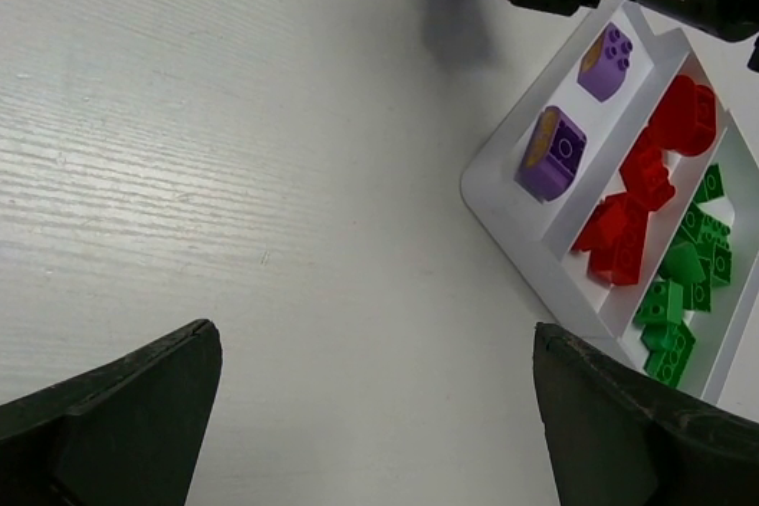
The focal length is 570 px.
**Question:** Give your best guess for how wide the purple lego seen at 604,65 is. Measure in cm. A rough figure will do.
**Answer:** I'd say 3 cm.

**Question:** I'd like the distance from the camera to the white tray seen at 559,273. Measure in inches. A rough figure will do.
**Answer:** About 14 in from the camera.

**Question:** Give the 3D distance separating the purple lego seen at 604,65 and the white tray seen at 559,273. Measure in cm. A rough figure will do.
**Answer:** About 18 cm.

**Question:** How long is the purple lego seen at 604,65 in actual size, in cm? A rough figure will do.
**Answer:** I'd put the purple lego seen at 604,65 at 5 cm.

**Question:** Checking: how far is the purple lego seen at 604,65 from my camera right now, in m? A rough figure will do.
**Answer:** 0.43 m.

